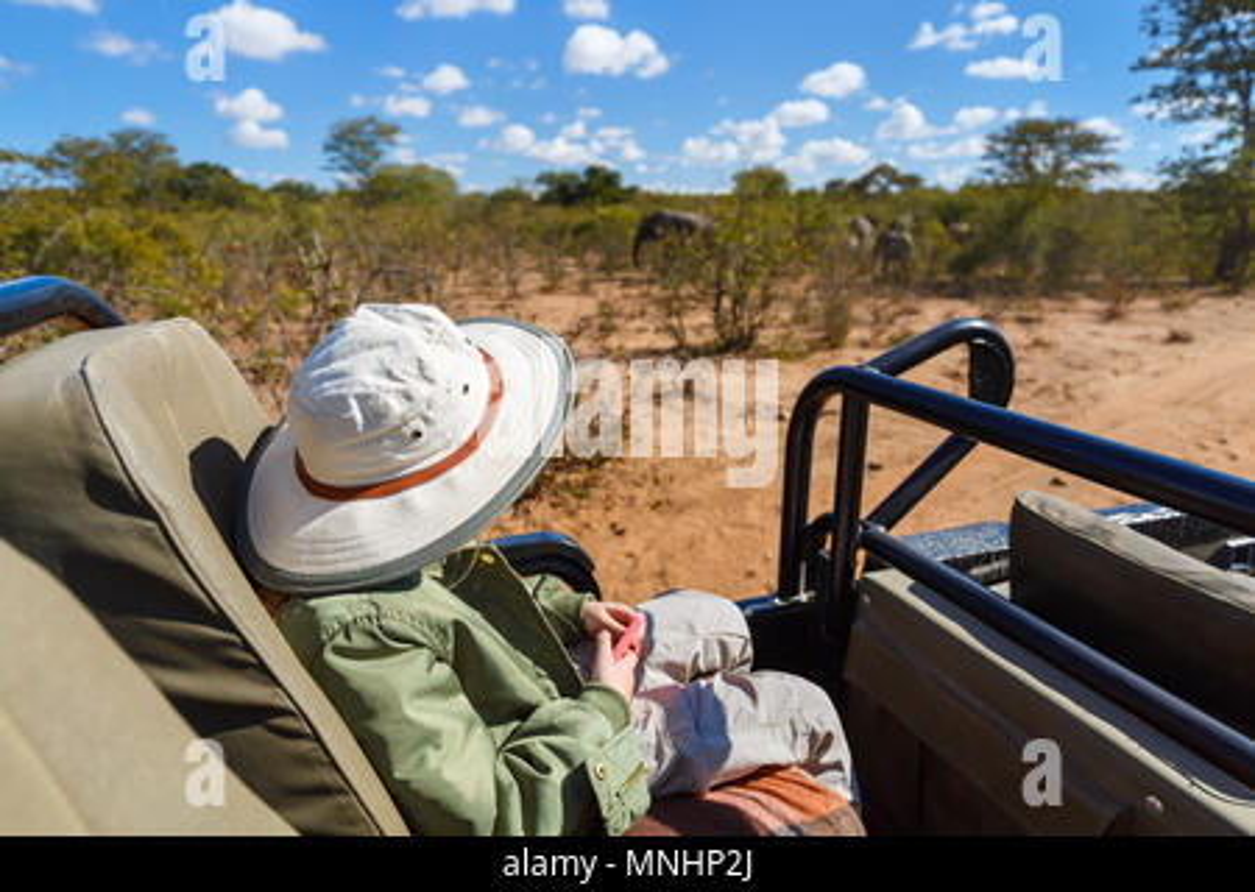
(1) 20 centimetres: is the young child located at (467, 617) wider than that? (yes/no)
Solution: Yes
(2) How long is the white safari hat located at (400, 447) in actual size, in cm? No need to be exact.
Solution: around 33 centimetres
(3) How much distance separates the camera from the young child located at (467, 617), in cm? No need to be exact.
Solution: The camera is 83 centimetres from the young child located at (467, 617).
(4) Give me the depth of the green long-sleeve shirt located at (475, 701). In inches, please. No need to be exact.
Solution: Its depth is about 32 inches.
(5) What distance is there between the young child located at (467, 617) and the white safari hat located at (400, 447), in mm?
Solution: About 174 millimetres.
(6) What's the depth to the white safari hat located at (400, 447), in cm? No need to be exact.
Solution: About 77 centimetres.
